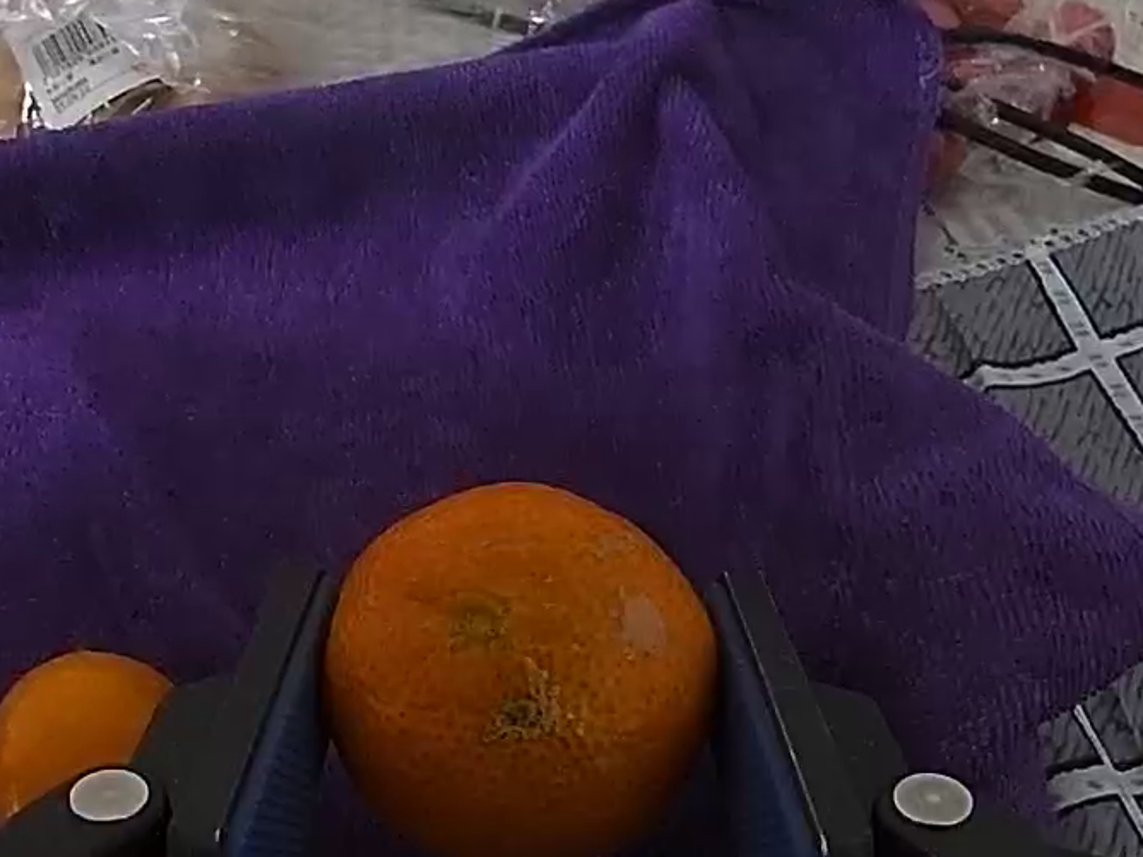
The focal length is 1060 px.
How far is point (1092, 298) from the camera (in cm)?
18.6
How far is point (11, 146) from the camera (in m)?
0.21
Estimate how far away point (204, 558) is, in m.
0.16
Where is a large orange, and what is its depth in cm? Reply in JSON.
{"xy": [524, 659], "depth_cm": 9.5}
